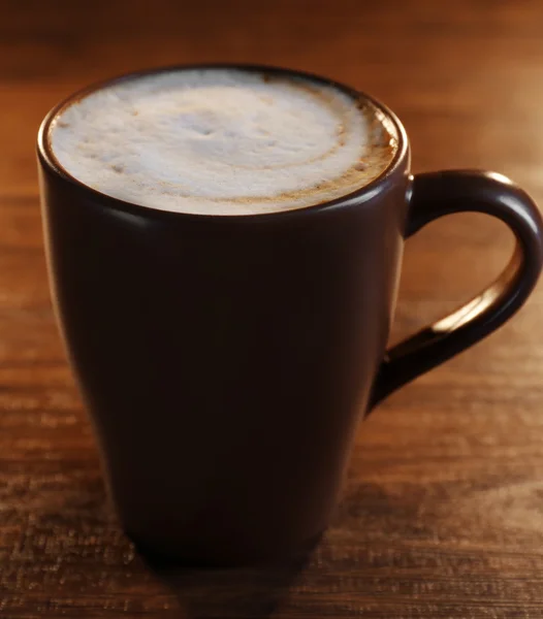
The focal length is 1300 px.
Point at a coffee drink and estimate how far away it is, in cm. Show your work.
Position in the image: (222, 142)
Endpoints: (49, 139), (395, 142)
Span in pixels = sqrt((395 - 49)**2 + (142 - 139)**2) = 346 px
True span ~ 8.6 cm
Distance = focal length * true span / span in pixels = 1300 * 8.6 / 346 = 32.3 cm
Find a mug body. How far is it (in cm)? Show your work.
Position in the image: (224, 354)
Endpoints: (228, 560), (294, 73)
Span in pixels = sqrt((294 - 228)**2 + (560 - 73)**2) = 491 px
True span ~ 11.7 cm
Distance = focal length * true span / span in pixels = 1300 * 11.7 / 491 = 31.0 cm
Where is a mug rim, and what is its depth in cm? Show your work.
Position in the image: (226, 217)
Endpoints: (37, 139), (406, 152)
Span in pixels = sqrt((406 - 37)**2 + (152 - 139)**2) = 369 px
True span ~ 8.5 cm
Distance = focal length * true span / span in pixels = 1300 * 8.5 / 369 = 29.9 cm
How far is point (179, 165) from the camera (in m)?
0.311
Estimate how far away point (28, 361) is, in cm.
41.4
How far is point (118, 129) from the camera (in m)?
0.325
